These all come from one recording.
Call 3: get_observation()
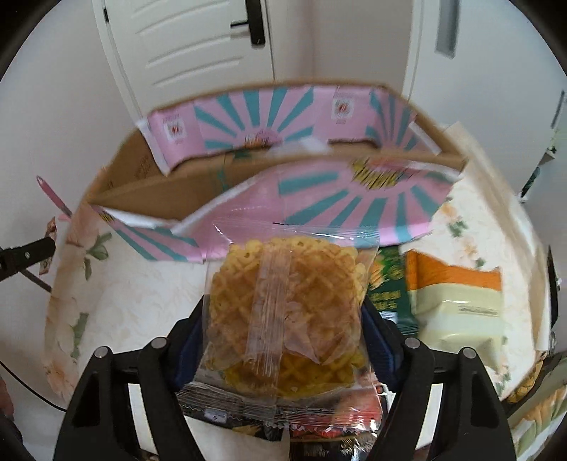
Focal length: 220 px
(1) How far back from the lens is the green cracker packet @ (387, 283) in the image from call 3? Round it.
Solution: roughly 16 cm
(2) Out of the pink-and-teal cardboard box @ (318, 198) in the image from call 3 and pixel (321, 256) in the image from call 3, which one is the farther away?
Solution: the pink-and-teal cardboard box @ (318, 198) in the image from call 3
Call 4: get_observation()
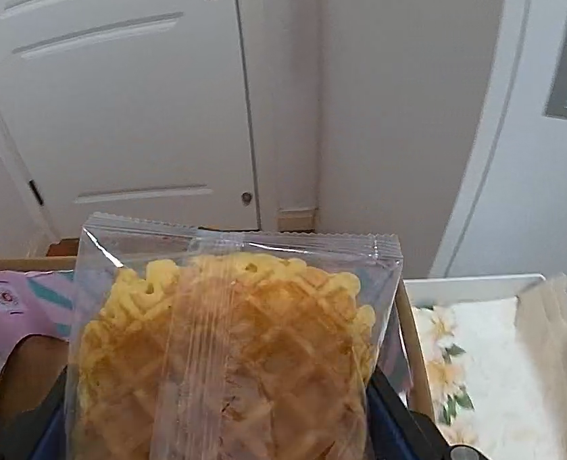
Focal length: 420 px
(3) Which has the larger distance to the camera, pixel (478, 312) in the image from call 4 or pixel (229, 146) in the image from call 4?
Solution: pixel (229, 146) in the image from call 4
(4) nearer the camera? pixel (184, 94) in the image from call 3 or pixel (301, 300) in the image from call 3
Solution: pixel (301, 300) in the image from call 3
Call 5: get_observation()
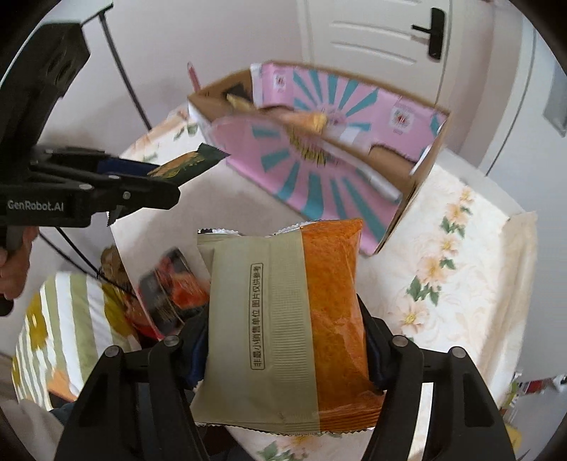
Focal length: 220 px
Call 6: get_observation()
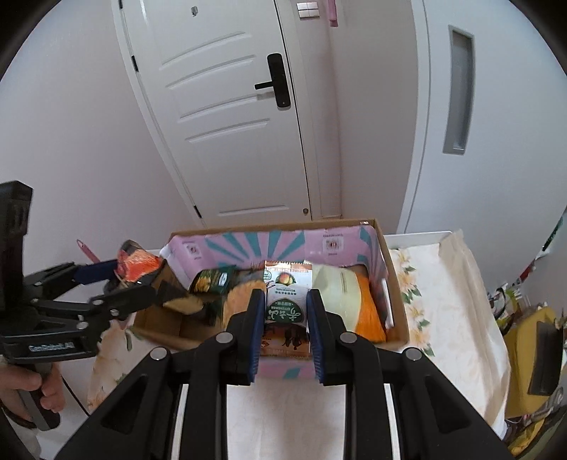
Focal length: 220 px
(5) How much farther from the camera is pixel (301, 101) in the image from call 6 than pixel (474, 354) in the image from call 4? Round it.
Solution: 53 cm
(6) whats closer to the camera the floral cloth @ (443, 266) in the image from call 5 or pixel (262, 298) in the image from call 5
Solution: pixel (262, 298) in the image from call 5
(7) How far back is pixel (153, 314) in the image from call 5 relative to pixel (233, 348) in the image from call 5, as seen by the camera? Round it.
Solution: roughly 10 cm
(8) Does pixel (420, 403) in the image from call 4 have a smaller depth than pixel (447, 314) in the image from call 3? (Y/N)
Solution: N
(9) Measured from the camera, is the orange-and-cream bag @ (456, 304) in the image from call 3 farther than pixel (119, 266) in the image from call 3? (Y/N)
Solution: N
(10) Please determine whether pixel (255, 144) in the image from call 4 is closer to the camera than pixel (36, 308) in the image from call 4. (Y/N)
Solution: N
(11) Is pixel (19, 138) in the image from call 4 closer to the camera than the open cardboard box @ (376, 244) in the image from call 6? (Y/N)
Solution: N
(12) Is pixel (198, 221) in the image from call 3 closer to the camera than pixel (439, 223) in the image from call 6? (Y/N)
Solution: Y
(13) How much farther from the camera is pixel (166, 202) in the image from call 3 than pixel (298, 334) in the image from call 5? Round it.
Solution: 6 cm
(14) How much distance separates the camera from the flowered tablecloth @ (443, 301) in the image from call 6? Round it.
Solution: roughly 26 cm
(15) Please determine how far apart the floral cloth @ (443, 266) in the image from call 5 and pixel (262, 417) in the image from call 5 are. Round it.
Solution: roughly 22 cm
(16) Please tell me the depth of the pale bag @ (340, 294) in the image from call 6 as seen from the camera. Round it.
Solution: roughly 22 cm
